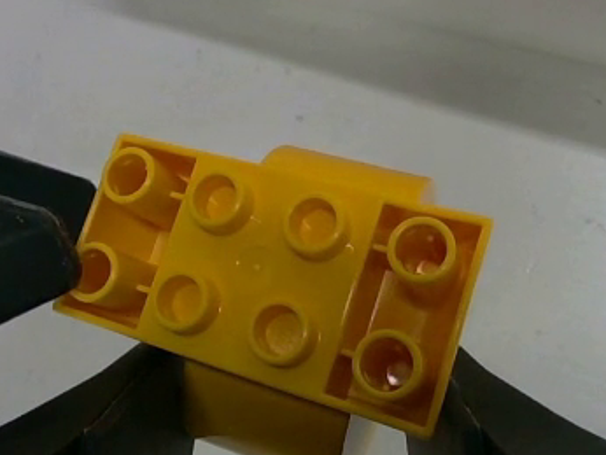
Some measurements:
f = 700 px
point (533,182) to point (153,172) depth separation (inches):
4.4
farther from camera (point (561,328) vs point (268,403)):
point (561,328)
point (158,100) observed depth (inches):
11.5
sensor-to-point (51,452) distance (inches):
3.0
point (408,399) distance from lens (inches):
3.6
